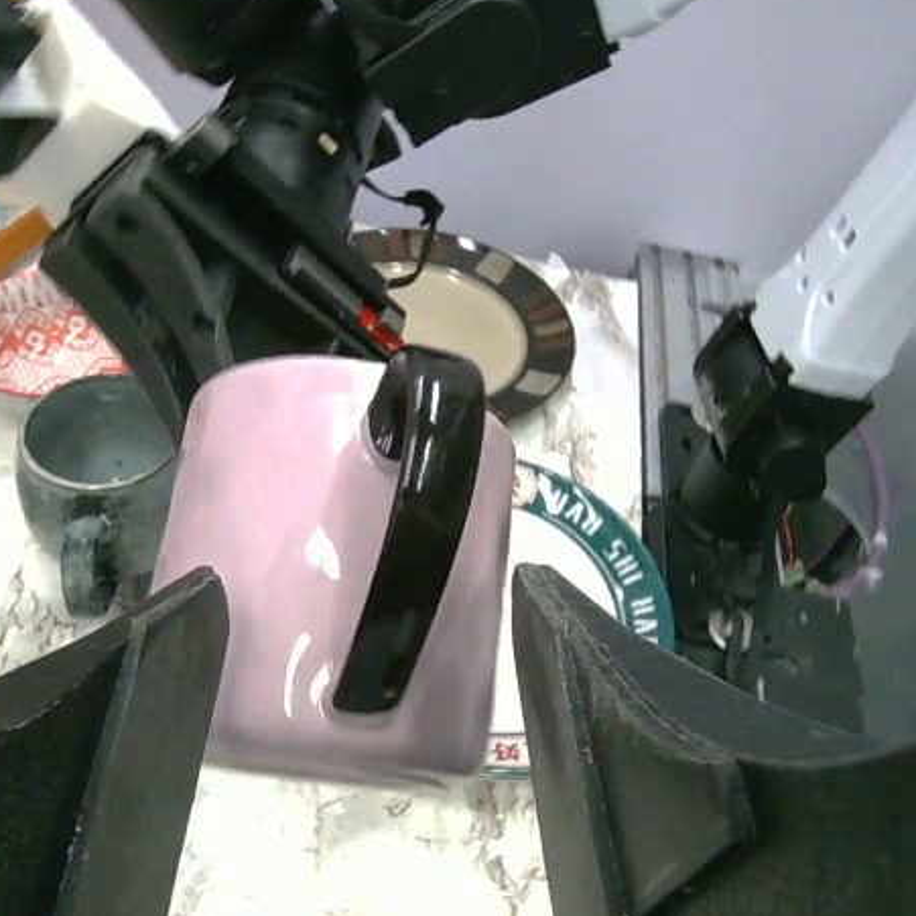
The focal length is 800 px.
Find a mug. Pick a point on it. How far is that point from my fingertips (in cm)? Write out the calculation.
Where the fingertips would meet: at (367, 583), depth ≈ 14.9 cm
Mug: at (88, 423), depth ≈ 42.7 cm
Forward = object depth - fingertip depth = 42.7 - 14.9 = 27.8 cm
Right of the fingertips ≈ -16.3 cm
Down from the fingertips ≈ -5.1 cm
Distance = √(forward² + right² + down²) = √(27.8² + (-16.3)² + (-5.1)²) = 32.6 cm
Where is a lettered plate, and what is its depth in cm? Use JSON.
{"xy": [567, 529], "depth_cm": 48.4}
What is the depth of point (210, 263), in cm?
22.8
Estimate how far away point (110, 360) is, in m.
0.534
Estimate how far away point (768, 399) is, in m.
0.405
